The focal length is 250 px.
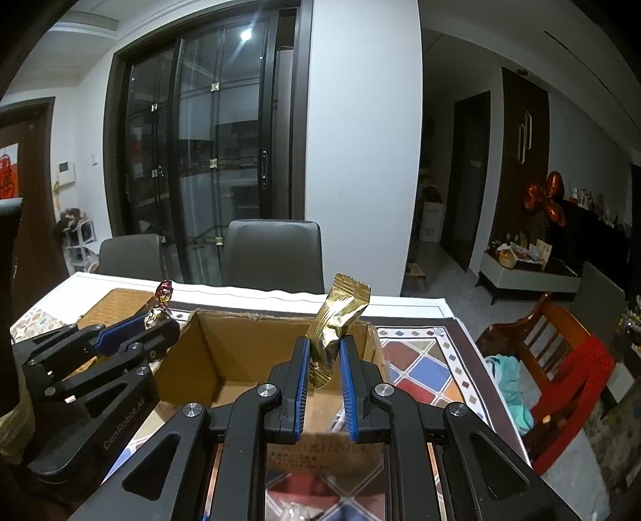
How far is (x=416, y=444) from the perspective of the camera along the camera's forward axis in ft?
0.18

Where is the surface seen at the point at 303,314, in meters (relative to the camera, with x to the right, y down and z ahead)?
(-0.048, 0.087, 0.561)

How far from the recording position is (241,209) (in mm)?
1430

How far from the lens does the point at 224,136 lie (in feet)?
3.98

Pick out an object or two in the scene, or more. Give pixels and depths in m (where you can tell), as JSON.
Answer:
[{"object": "red wooden chair", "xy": [561, 361]}, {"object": "gold sachet", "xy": [337, 325], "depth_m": 0.118}]

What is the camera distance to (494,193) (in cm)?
187.9

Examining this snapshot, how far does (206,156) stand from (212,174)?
0.13m

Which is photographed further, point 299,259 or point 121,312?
point 299,259

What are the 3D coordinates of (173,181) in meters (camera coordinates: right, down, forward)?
(-1.000, -0.625, 1.335)

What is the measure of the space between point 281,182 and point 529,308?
2.47 meters

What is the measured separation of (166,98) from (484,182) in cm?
293.2

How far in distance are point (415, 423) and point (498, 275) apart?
7.515 ft

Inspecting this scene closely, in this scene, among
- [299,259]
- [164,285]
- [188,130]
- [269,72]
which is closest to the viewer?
[164,285]

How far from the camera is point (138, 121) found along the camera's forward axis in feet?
3.82

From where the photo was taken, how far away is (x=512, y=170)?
165.0 cm

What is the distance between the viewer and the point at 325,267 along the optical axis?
142.8 cm

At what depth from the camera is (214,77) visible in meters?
1.03

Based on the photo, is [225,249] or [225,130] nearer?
[225,249]
